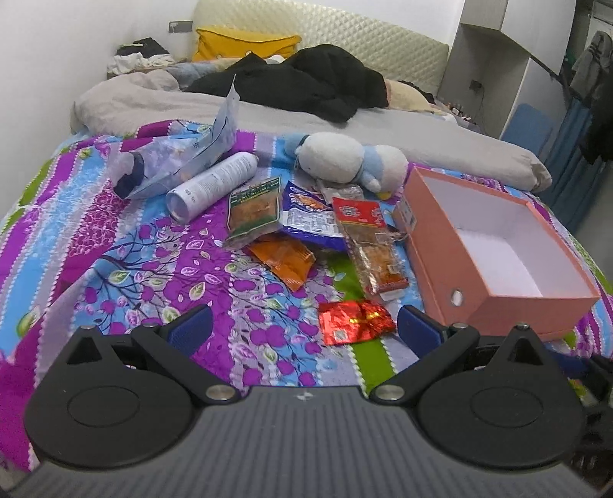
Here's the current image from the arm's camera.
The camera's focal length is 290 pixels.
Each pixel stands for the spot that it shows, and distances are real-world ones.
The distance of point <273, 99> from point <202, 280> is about 61.7cm.
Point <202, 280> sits 33.8cm from the camera.
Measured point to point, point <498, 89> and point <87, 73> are 272.3cm apart.
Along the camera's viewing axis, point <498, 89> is 159.8cm out.
